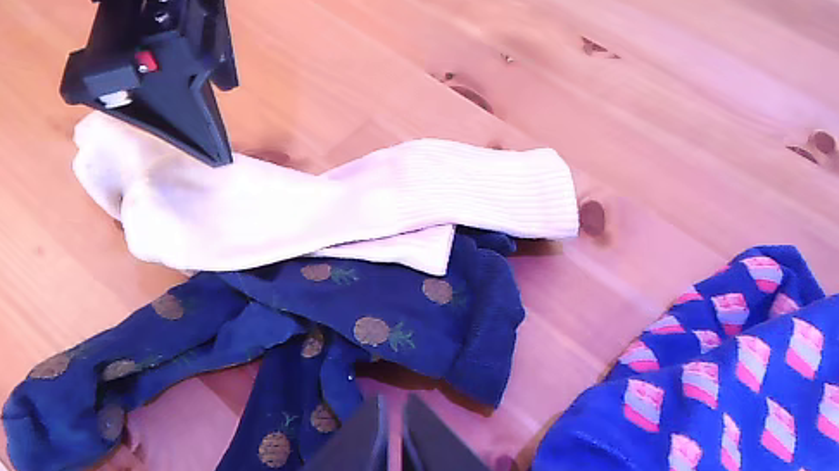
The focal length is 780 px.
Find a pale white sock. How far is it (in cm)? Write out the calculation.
Pixel: (391, 207)
Opposite edges: (82, 186), (576, 226)
Span in the image = √((576 − 82)² + (226 − 186)²) = 496 px
Real span ≈ 25.9 cm
Distance = focal length × real span / span in the image = 780 × 25.9 / 496 = 40.7 cm
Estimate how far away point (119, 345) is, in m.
0.336
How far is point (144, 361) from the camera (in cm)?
34.2
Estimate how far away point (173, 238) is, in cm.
37.7
